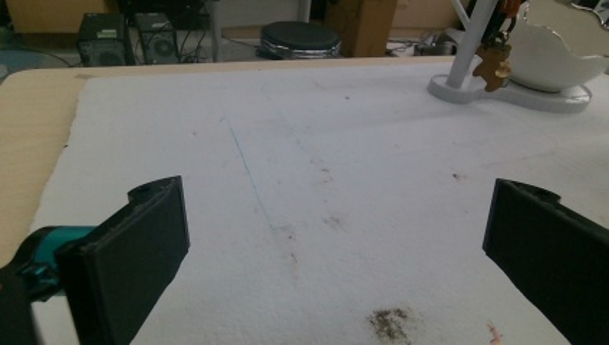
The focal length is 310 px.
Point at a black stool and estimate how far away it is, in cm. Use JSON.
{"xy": [292, 39], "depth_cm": 112.6}
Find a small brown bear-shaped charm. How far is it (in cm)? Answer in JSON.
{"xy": [493, 68], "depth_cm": 36.1}
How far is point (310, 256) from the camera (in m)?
0.187
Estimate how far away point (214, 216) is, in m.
0.204
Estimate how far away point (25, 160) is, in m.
0.254
